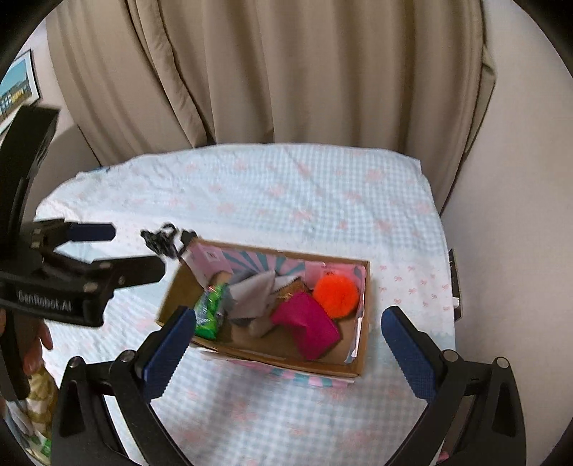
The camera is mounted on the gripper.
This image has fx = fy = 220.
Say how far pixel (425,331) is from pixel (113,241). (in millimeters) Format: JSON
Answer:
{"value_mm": 841}
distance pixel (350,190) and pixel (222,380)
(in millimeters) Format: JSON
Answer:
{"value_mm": 494}
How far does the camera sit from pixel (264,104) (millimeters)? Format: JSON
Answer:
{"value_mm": 694}
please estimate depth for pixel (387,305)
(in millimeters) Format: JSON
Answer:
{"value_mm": 340}
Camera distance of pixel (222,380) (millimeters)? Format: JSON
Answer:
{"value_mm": 302}
